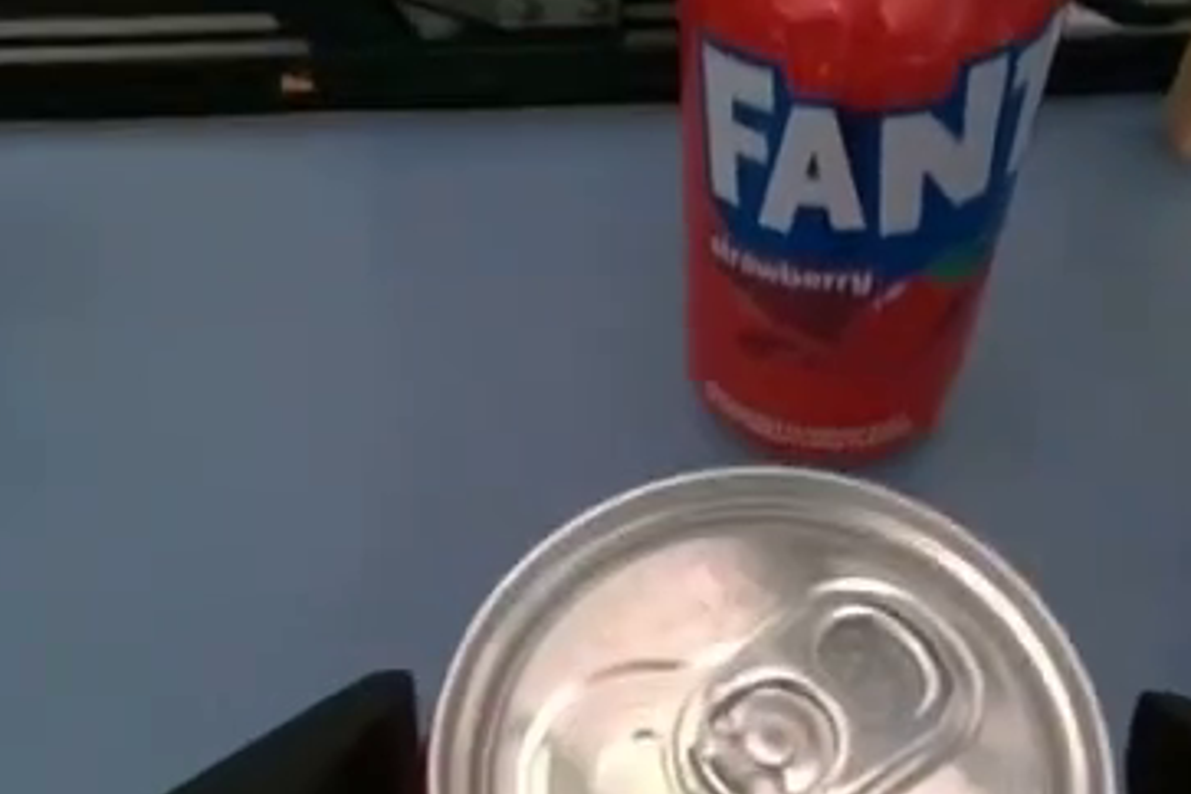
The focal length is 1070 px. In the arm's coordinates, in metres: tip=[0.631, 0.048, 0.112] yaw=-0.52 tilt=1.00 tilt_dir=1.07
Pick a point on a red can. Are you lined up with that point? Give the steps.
Red can: pixel (756, 766)
Going straight down, the gripper lands at: (790, 736)
Error right in the picture ≈ -0.004 m
Error up in the picture ≈ -0.013 m
Picture right, in the arm's axes = (cos(yaw), sin(yaw)) = (cos(-0.52), sin(-0.52)) = (0.868, -0.497)
Picture up, in the arm's axes = (-sin(yaw), cos(yaw)) = (0.497, 0.868)
Move = error right · picture right + error up · picture up = -0.004 · (0.868, -0.497) + (-0.013) · (0.497, 0.868) = (-0.010, -0.009) m
New position = tip + move = (0.631, 0.048) + (-0.010, -0.009) = (0.621, 0.039) m
Distance to move = √((-0.010)² + (-0.009)²) = 0.013 m
Lined up (within 0.02 m)? 0.013 < 0.02, so yes
